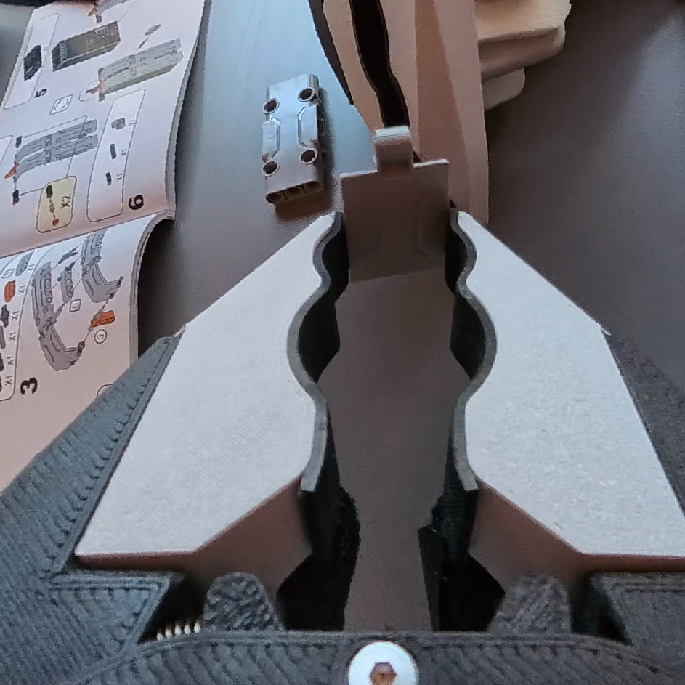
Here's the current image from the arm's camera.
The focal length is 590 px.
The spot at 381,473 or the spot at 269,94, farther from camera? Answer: spot at 269,94
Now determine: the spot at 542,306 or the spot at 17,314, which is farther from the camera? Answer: spot at 17,314
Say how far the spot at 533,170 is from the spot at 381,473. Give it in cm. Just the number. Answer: 10.7
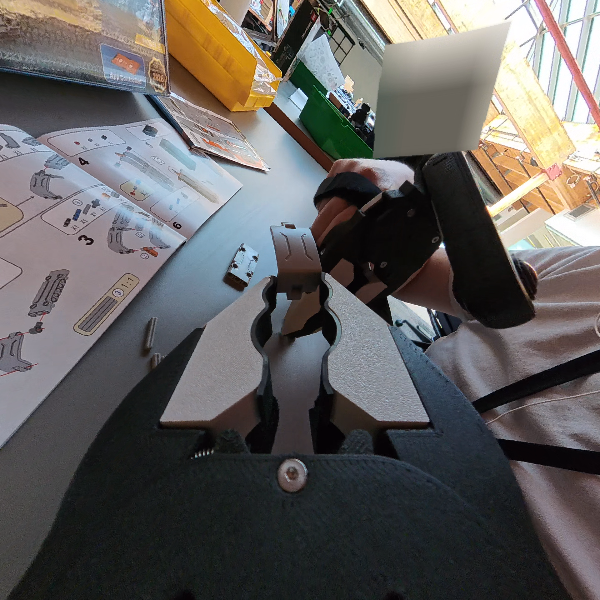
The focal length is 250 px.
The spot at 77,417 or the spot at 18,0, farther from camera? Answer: spot at 18,0
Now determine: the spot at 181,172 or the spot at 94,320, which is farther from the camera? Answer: spot at 181,172
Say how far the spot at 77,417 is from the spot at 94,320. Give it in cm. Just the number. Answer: 5.2
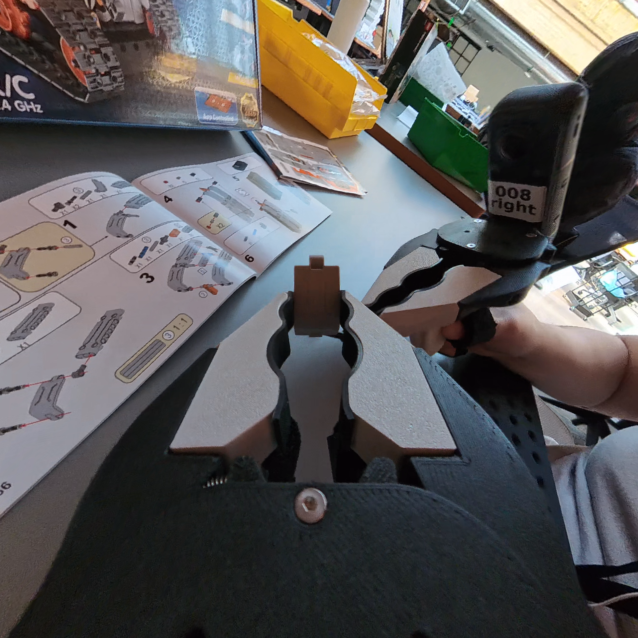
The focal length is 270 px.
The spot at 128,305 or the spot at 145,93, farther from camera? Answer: spot at 145,93
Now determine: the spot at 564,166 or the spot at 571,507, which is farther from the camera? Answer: spot at 571,507
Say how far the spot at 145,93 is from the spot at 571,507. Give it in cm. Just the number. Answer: 49.1
